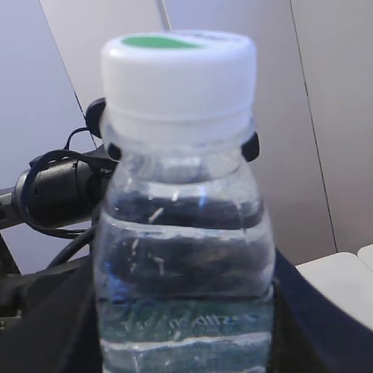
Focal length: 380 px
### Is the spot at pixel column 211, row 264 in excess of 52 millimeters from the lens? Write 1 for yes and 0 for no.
1

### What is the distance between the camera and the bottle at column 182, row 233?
89 millimeters.

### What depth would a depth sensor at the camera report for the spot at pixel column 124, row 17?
963 millimeters.

